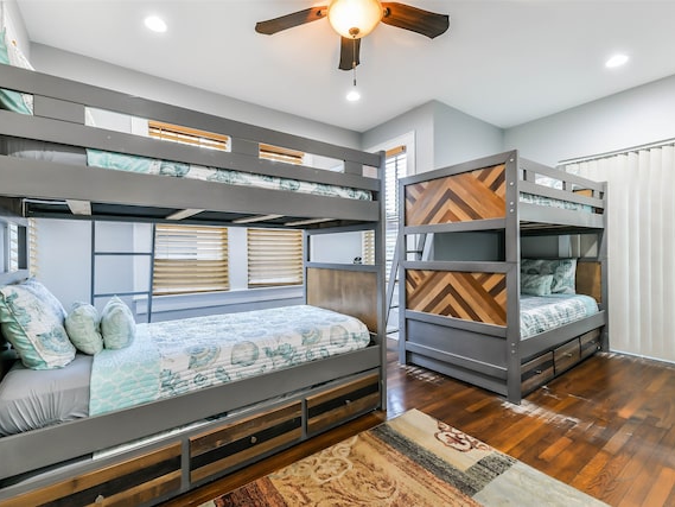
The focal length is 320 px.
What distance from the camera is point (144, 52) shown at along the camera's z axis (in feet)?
8.78

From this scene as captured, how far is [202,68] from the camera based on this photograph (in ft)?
9.57

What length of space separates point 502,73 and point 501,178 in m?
1.37

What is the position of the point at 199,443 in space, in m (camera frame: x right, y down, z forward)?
(-0.65, 0.89, 1.47)

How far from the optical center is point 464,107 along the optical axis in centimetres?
381

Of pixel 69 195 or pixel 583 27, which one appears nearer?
pixel 69 195

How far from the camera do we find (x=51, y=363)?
131cm

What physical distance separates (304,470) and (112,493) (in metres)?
0.83

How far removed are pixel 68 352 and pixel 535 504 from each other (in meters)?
2.18

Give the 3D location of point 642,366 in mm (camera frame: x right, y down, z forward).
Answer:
(2907, 1076, 3107)

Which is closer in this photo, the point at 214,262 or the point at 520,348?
the point at 520,348

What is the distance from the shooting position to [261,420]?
1666 mm

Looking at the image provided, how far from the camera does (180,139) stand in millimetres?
3175

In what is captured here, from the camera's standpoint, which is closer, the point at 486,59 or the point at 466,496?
the point at 466,496

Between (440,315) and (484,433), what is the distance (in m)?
1.04

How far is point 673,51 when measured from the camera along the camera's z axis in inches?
108

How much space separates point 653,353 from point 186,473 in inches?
170

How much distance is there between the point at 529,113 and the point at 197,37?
3780 mm

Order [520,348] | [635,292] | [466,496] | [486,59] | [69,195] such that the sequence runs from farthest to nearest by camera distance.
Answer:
1. [635,292]
2. [486,59]
3. [520,348]
4. [466,496]
5. [69,195]

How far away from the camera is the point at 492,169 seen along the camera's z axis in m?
2.47

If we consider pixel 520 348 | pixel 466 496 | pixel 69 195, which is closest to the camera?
pixel 69 195

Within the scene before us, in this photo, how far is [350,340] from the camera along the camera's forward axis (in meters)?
2.11

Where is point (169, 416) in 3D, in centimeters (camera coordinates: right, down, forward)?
(-76, 74, 142)
